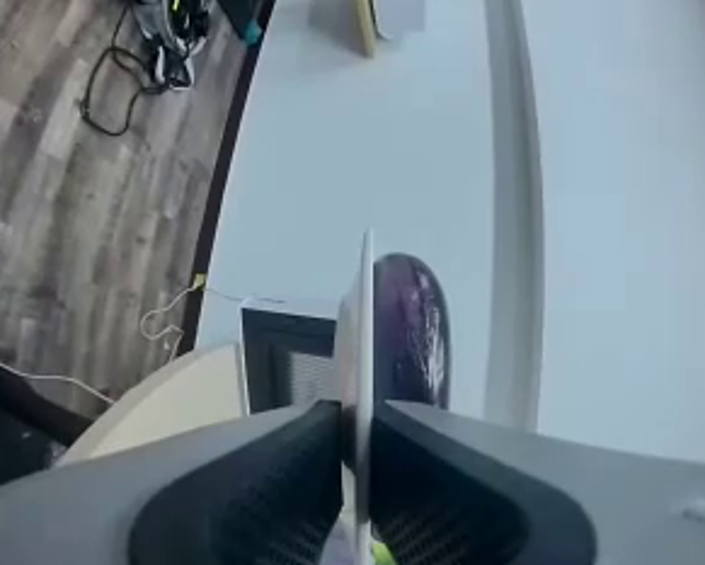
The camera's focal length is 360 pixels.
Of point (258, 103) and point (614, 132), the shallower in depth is point (614, 132).
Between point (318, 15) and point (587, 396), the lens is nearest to point (587, 396).
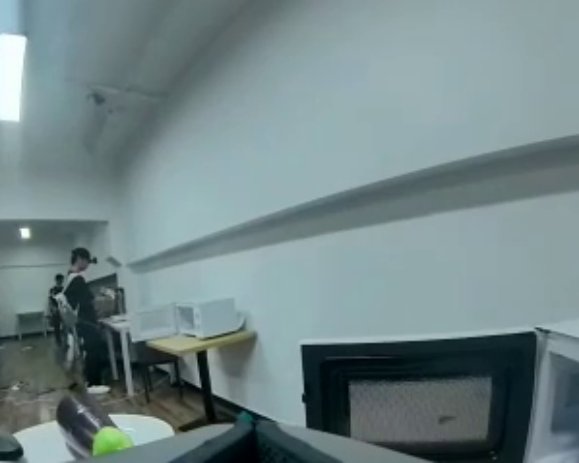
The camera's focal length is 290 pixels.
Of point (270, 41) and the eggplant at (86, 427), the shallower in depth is the eggplant at (86, 427).
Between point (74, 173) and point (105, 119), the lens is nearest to point (105, 119).
